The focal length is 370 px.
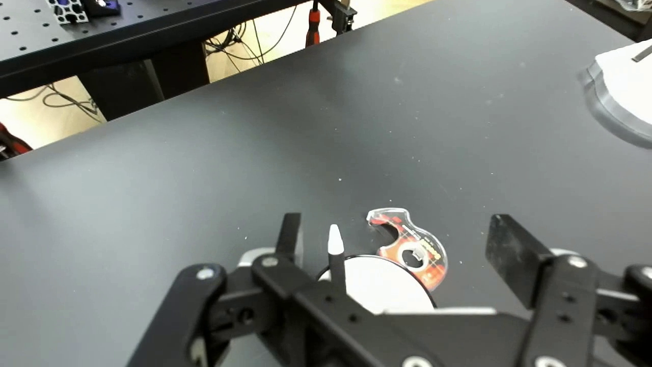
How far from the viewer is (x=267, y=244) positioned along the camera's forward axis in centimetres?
36.4

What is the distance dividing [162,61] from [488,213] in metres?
0.46

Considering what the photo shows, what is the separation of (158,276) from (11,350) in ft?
0.38

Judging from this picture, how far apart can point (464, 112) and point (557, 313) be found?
452 millimetres

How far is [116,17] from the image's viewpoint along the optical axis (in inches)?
16.50

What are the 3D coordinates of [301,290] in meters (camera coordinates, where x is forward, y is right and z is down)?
(0.094, -0.007, 0.027)

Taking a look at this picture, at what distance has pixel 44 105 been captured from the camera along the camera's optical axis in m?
1.25

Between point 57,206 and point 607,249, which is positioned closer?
point 57,206

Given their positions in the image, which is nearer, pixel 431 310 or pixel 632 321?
pixel 632 321

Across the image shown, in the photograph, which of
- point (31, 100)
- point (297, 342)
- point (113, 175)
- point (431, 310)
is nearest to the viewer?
point (297, 342)

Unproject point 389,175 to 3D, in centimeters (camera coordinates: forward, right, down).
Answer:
(42.7, 7.1, -1.1)

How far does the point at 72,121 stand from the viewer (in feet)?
4.00

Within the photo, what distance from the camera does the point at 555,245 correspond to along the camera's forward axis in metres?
0.40

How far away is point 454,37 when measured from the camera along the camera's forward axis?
593 millimetres

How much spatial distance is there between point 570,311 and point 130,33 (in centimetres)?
47.7

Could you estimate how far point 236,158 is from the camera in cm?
41.8

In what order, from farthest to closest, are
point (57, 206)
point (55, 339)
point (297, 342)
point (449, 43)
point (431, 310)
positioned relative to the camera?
point (449, 43)
point (57, 206)
point (55, 339)
point (431, 310)
point (297, 342)

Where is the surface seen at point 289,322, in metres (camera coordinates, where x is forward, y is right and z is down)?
(0.097, -0.010, 0.036)

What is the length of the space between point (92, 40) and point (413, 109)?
0.38m

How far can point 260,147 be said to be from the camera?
1.410 ft

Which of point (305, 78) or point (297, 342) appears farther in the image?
point (305, 78)

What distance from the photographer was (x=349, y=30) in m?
0.63

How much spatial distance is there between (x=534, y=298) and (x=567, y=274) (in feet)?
0.08
